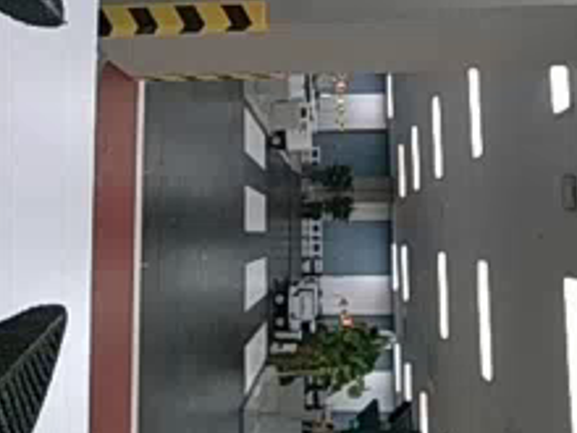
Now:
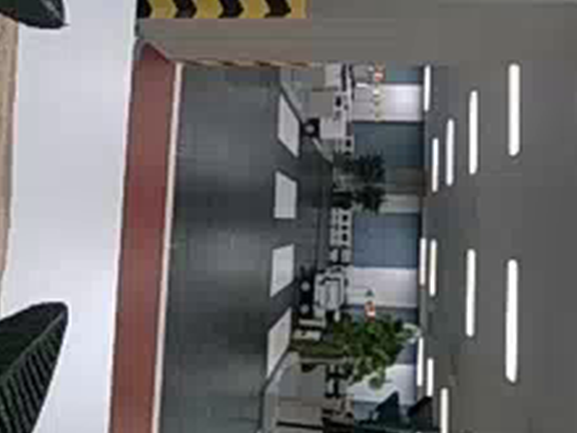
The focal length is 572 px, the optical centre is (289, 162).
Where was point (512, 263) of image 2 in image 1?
[482, 264]
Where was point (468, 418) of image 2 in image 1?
[447, 420]
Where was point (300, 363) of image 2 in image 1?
[278, 377]
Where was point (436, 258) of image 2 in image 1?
[407, 263]
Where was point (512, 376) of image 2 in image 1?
[488, 375]
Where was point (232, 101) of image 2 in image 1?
[197, 116]
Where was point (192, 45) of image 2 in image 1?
[154, 62]
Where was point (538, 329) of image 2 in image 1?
[511, 327]
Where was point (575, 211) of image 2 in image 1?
[539, 208]
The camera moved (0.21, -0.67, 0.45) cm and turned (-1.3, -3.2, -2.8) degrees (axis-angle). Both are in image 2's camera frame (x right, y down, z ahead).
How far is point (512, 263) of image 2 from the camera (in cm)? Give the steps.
Match in image 1: (482, 264)
Lens distortion: small
Corrected for the turn = (482, 264) rotated by (1.3, 3.2, 2.8) degrees = (512, 263)
Disparity in x = 512 - 512 = 0 px, too small to triangulate
Depth ≈ 623.1 cm
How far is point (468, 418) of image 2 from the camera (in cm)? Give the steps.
Match in image 1: (447, 420)
Lens distortion: small
Corrected for the turn = (447, 420) rotated by (1.3, 3.2, 2.8) degrees = (467, 417)
Disparity in x = 467 - 468 = -1 px, too small to triangulate
Depth ≈ 831.7 cm
